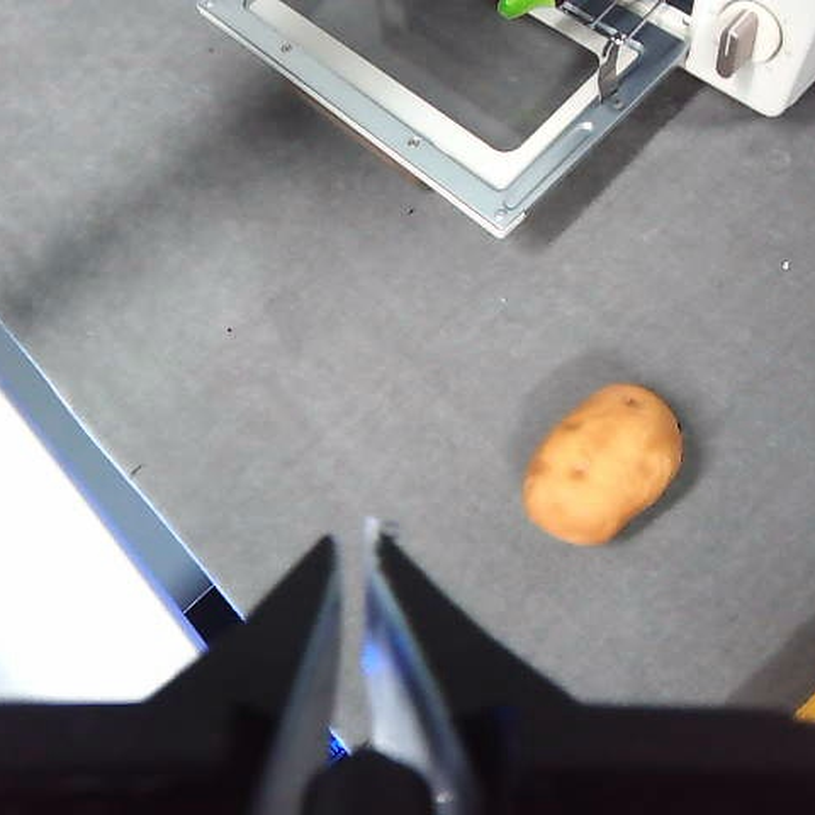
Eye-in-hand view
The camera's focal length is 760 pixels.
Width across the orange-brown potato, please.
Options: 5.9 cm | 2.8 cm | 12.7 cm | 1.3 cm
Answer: 5.9 cm
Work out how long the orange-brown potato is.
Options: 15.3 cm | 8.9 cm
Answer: 8.9 cm
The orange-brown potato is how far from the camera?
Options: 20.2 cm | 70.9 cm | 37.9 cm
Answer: 37.9 cm
